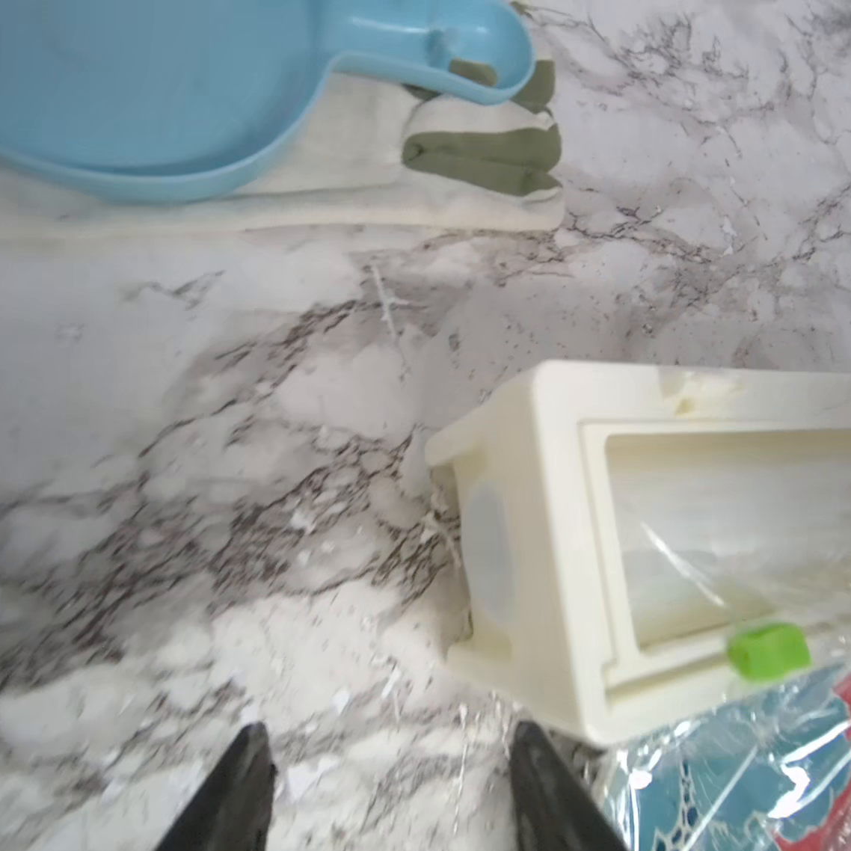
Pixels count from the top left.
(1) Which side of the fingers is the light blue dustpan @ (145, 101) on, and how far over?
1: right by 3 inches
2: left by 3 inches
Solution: 2
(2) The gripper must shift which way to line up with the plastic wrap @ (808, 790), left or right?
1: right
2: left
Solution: 1
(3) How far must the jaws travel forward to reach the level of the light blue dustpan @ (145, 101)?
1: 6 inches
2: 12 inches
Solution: 1
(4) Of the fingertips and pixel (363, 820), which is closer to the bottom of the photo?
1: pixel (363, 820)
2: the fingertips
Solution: 1
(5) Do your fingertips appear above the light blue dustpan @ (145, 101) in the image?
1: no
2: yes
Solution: 1
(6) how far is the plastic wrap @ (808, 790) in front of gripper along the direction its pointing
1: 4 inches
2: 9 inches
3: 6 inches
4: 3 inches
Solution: 4
